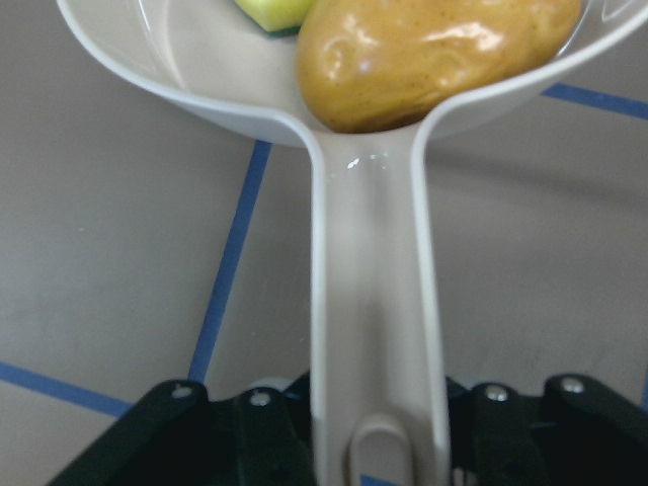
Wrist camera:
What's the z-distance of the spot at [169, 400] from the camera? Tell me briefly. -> Seen from the camera, the spot at [169, 400] lies at a depth of 103 mm.
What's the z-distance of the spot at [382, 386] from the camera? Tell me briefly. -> Seen from the camera, the spot at [382, 386] lies at a depth of 126 mm.
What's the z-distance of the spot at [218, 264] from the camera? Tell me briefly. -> Seen from the camera, the spot at [218, 264] lies at a depth of 267 mm.
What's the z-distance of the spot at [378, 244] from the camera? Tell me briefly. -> Seen from the camera, the spot at [378, 244] lies at a depth of 136 mm.
